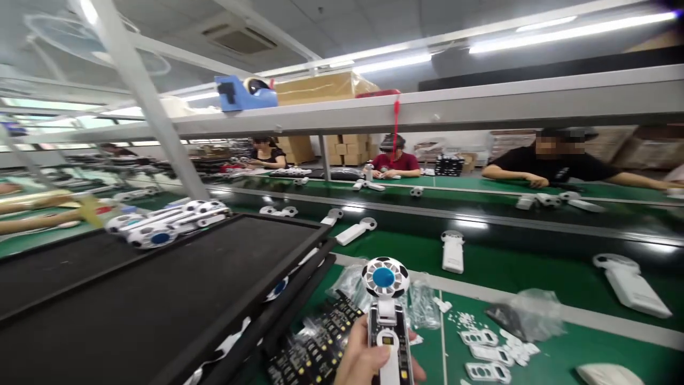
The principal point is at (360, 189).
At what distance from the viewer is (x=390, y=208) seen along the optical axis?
2.678ft

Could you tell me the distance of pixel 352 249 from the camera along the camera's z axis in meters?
0.530

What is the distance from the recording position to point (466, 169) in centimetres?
436.2

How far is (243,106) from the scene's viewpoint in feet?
1.276

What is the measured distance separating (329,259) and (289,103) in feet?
1.762

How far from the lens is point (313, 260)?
14.95 inches

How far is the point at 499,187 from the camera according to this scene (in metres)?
1.173

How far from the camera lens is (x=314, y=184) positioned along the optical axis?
4.850 feet

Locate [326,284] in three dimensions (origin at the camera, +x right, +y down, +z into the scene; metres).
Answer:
(-0.083, 0.304, 0.407)

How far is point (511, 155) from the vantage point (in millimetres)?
1266

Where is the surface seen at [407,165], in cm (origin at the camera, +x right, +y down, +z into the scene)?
(41.2, -28.6, 150.0)

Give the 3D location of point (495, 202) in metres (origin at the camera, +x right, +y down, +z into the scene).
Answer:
(0.855, 0.109, 1.074)

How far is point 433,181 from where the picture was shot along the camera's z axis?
4.134 feet
